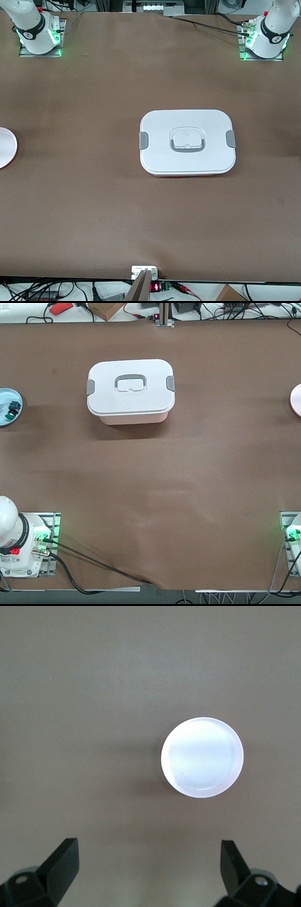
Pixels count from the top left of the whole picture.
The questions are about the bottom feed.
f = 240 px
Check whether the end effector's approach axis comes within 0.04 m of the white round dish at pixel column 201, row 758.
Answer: No.
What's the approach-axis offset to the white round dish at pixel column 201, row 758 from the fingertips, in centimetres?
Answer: 39.7
